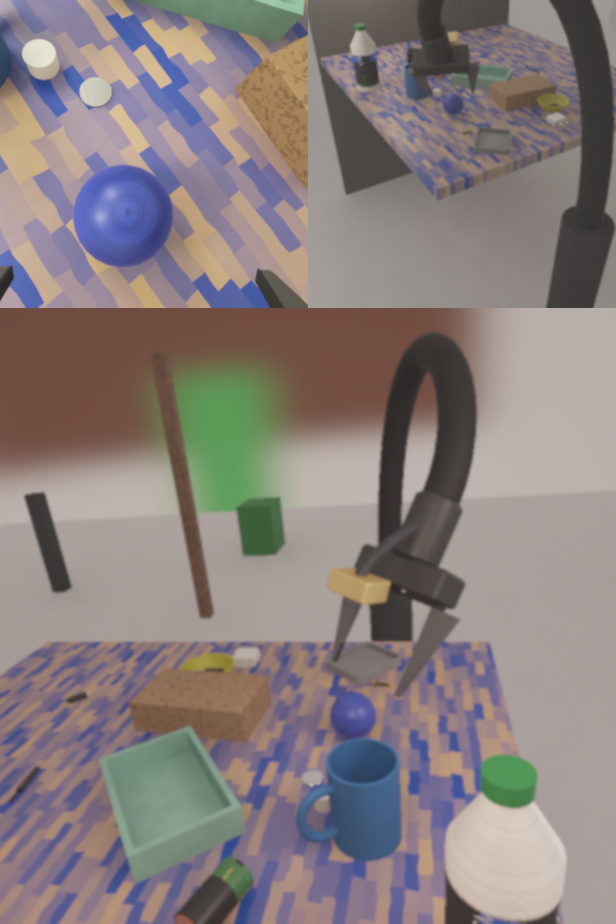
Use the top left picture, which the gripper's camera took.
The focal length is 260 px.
**Which is nearest the camera out of pixel [1, 140] and pixel [269, 125]? Answer in JSON.**
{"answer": "pixel [1, 140]"}

**nearer the camera? the coin at pixel [95, 92] or the ball at pixel [123, 216]
Answer in JSON.**
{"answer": "ball"}

**Is pixel [202, 132] in front of the cap at pixel [41, 58], as seen from the camera? Answer in JSON.**
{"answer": false}

**From this vantage point, how far off is pixel [44, 108], in inches? Answer in JSON.**
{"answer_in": 7.3}

**Pixel [133, 204] further away than pixel [84, 158]? Answer in JSON.**
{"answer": false}

**how far is the cap at pixel [41, 58] from the ball at pixel [123, 216] in real life
[inches] Answer in JSON.**
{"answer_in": 5.0}

